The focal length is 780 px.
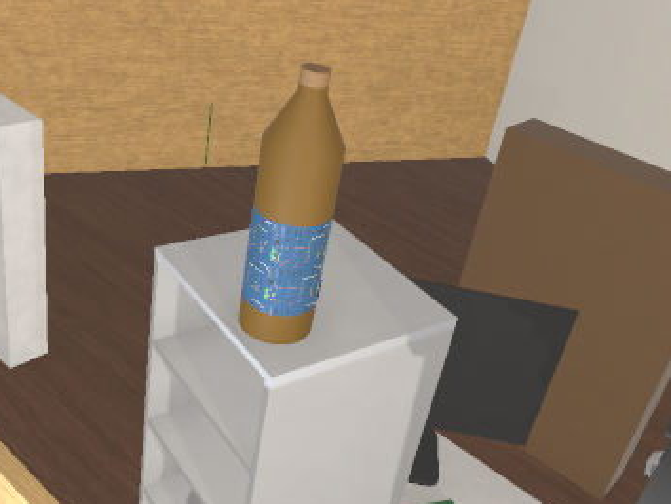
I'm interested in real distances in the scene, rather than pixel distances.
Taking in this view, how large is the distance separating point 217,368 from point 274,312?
23.5 centimetres

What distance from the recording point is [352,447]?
1008mm

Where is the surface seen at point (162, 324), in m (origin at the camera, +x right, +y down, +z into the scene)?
(-0.243, 0.102, 1.084)

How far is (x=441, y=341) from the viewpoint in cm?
100.7

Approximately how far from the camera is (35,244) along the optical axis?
237.3 cm

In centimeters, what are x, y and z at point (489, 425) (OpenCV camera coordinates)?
(30.8, 34.8, 157.1)

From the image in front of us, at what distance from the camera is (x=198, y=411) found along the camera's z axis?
1191mm

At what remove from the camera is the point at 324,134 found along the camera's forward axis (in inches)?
30.62

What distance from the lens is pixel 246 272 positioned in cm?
87.3

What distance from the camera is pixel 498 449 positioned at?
260.8 cm

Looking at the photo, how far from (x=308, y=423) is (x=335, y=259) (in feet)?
0.815

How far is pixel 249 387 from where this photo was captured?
3.410ft
